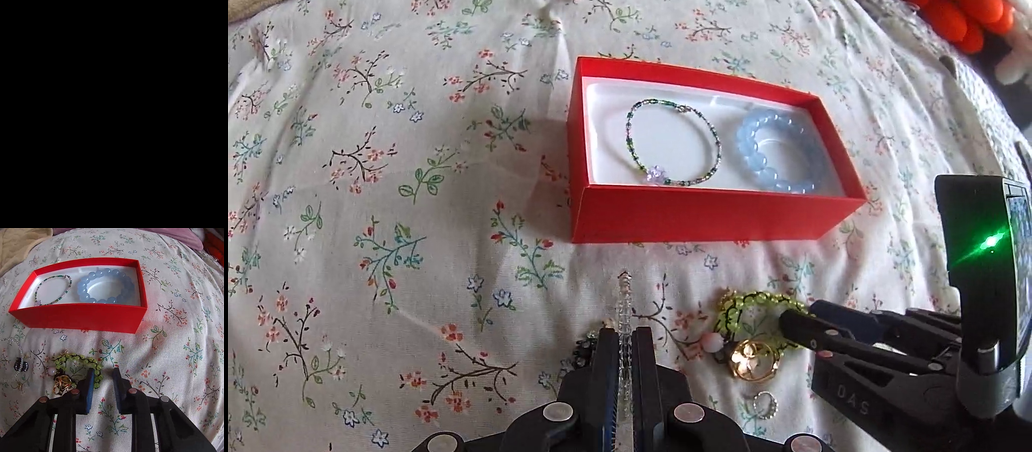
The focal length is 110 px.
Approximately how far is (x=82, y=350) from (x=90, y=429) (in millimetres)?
106

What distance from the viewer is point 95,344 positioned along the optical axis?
0.133m

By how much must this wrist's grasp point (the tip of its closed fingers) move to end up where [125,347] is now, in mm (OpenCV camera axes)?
(24, -33, 3)

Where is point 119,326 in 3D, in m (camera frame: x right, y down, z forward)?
(0.008, -0.016, 0.124)

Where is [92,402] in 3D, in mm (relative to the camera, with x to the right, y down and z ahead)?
(-23, 76, 111)

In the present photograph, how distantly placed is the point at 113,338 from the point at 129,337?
19 millimetres

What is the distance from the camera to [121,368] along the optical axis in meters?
0.122

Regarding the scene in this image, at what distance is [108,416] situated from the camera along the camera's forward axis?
0.338 ft

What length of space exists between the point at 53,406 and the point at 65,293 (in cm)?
12.9

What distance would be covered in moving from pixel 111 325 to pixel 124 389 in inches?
2.85

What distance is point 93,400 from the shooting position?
4.40 inches

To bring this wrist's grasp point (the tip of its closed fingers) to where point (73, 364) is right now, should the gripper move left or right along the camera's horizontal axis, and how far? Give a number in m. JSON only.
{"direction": "left", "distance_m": 0.041}

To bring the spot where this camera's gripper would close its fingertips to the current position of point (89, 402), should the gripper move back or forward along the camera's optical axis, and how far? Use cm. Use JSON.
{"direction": "back", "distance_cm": 5.8}

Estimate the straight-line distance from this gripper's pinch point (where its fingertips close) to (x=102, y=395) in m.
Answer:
0.027

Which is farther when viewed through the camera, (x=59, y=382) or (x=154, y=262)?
(x=154, y=262)

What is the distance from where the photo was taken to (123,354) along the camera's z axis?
0.418ft

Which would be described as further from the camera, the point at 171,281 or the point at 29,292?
the point at 171,281

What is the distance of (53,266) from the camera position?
4.86 inches

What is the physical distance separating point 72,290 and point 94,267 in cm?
5.1

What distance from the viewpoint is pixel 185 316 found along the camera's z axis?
0.458 feet

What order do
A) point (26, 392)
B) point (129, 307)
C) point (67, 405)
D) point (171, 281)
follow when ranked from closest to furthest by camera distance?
point (67, 405) < point (129, 307) < point (26, 392) < point (171, 281)

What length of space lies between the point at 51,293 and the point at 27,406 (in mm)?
177

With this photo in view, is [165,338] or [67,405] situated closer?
[67,405]

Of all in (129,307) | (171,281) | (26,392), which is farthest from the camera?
(171,281)

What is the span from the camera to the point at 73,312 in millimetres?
102

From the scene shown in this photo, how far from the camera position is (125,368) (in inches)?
4.77

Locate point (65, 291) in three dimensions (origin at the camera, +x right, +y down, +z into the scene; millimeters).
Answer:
(-61, -66, 122)
